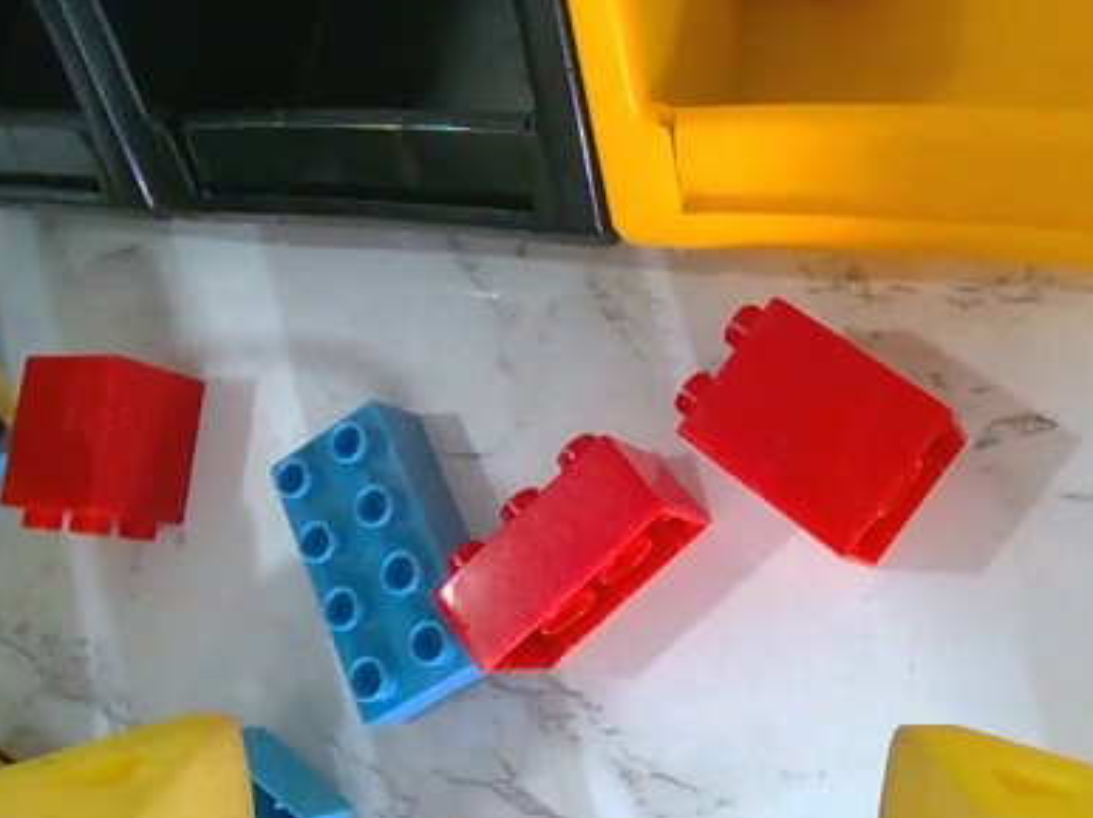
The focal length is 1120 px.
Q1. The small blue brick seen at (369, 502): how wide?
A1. 3.5cm, roughly.

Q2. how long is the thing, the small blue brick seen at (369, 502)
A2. around 6.3cm

